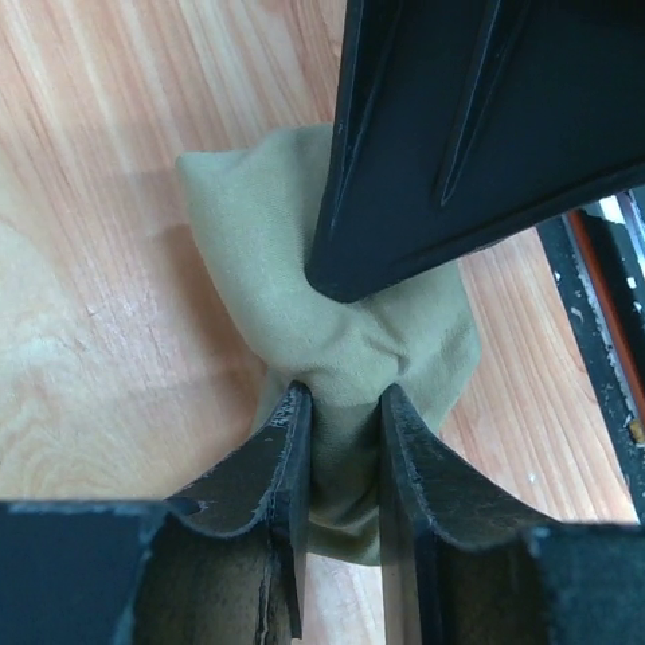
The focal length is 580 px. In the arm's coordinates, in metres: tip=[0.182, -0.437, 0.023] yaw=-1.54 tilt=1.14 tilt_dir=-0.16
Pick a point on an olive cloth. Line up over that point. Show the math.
Olive cloth: pixel (372, 343)
Spot straight below the gripper: (323, 401)
Error right in the image ≈ -0.001 m
Error up in the image ≈ 0.010 m
Image right, in the arm's axes = (cos(yaw), sin(yaw)) = (cos(-1.54), sin(-1.54)) = (0.031, -1.000)
Image up, in the arm's axes = (-sin(yaw), cos(yaw)) = (1.000, 0.031)
Move = error right × image right + error up × image up = -0.001 × (0.031, -1.000) + 0.010 × (1.000, 0.031) = (0.010, 0.001) m
Goal = tip + move = (0.182, -0.437) + (0.010, 0.001) = (0.192, -0.436) m
Distance to move = √(0.010² + 0.001²) = 0.010 m
Lined up to begin with (within 0.02 m)? 0.010 < 0.02, so yes
